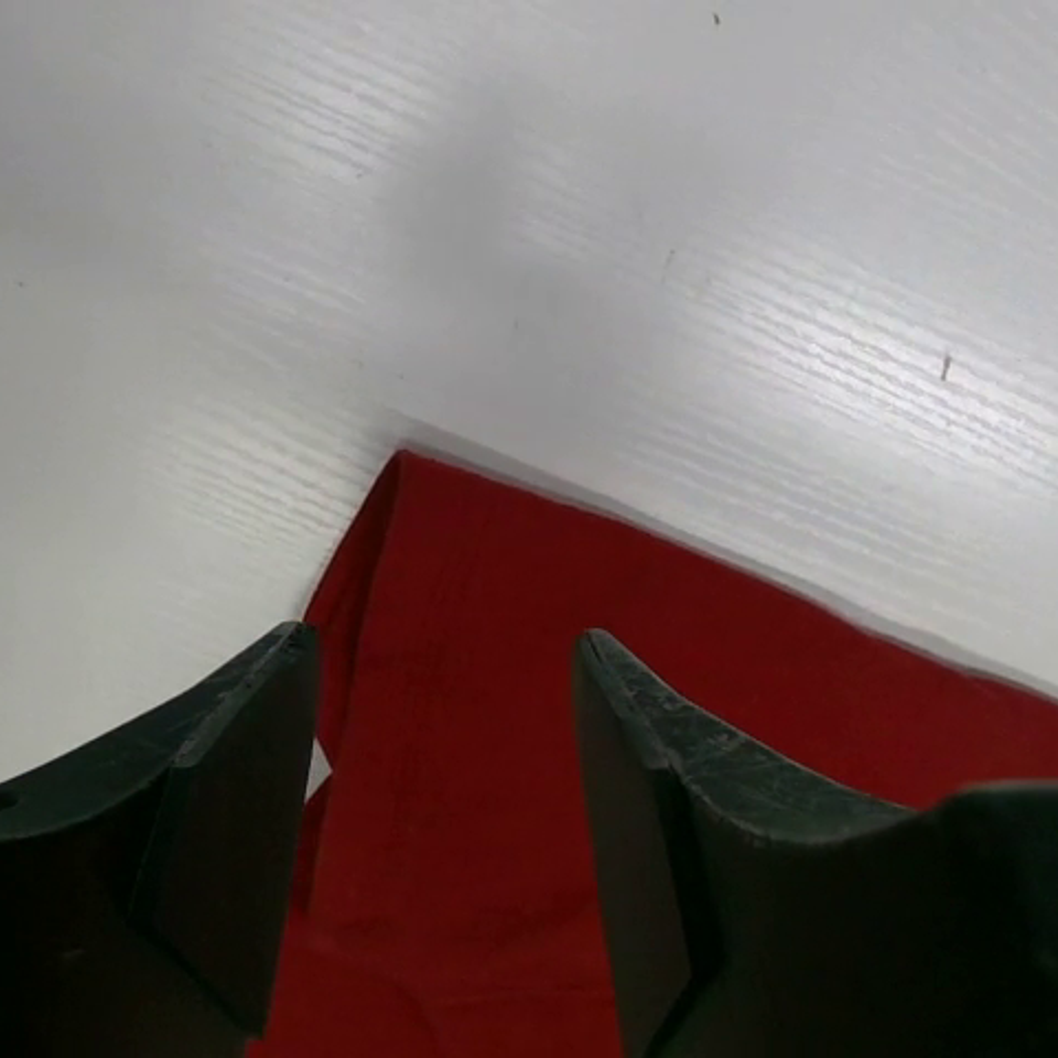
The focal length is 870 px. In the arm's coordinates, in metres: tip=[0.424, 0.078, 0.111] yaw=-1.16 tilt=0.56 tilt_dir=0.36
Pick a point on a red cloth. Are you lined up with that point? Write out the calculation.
Red cloth: at (446, 931)
Spot straight below the gripper: (447, 496)
Gap right in the picture ≈ -0.003 m
Gap up in the picture ≈ -0.147 m
Picture right, in the arm's axes = (cos(yaw), sin(yaw)) = (cos(-1.16), sin(-1.16)) = (0.399, -0.917)
Picture up, in the arm's axes = (-sin(yaw), cos(yaw)) = (0.917, 0.399)
Move = gap right × picture right + gap up × picture up = -0.003 × (0.399, -0.917) + (-0.147) × (0.917, 0.399) = (-0.136, -0.056) m
Goal = tip + move = (0.424, 0.078) + (-0.136, -0.056) = (0.288, 0.022) m
Length of the move = √((-0.136)² + (-0.056)²) = 0.147 m
Lined up (within 0.02 m)? 0.147 ≥ 0.02, so no
